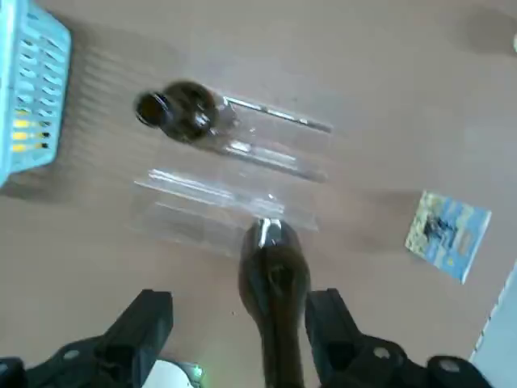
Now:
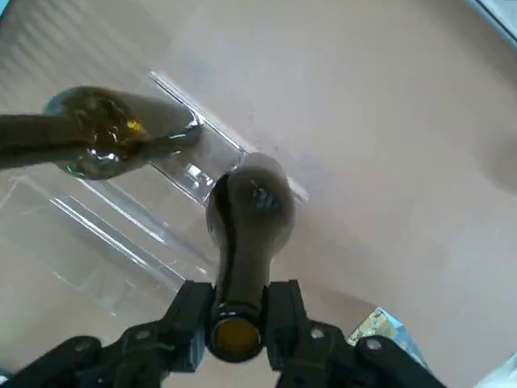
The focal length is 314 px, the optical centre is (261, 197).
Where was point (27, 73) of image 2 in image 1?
[94, 123]
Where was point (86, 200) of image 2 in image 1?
[169, 199]
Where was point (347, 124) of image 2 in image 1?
[340, 58]
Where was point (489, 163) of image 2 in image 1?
[464, 39]
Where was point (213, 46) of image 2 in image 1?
[217, 44]
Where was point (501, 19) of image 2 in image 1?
out of view
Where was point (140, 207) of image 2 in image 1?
[210, 188]
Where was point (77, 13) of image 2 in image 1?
[113, 64]
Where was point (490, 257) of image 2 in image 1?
[499, 113]
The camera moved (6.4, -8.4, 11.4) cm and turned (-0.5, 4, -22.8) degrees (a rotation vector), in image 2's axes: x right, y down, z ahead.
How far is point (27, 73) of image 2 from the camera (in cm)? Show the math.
Same point in image 1: (94, 123)
Lens distortion: small
Without the rotation = (94, 123) rotated by (0.5, -4, 22.8) degrees = (110, 52)
Shift in x = 110 − 27 = 83 px
Pixels from centre = 110 − 261 = -151 px
Depth = (focal length × move right − pixels from centre × move ahead) ÷ shift = (314 × 6.4 − (-151) × 11.4) ÷ 83 = (2009.6 − (-1721.4)) ÷ 83 = 3731 ÷ 83 = 45.0 cm
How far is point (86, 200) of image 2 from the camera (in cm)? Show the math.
Same point in image 1: (169, 199)
Lens distortion: small
Without the rotation = (169, 199) rotated by (0.5, -4, 22.8) degrees = (152, 155)
Shift in x = 152 − 86 = 66 px
Pixels from centre = 152 − 261 = -109 px
Depth = (focal length × move right − pixels from centre × move ahead) ÷ shift = (314 × 6.4 − (-109) × 11.4) ÷ 66 = (2009.6 − (-1242.6)) ÷ 66 = 3252.2 ÷ 66 = 49.3 cm
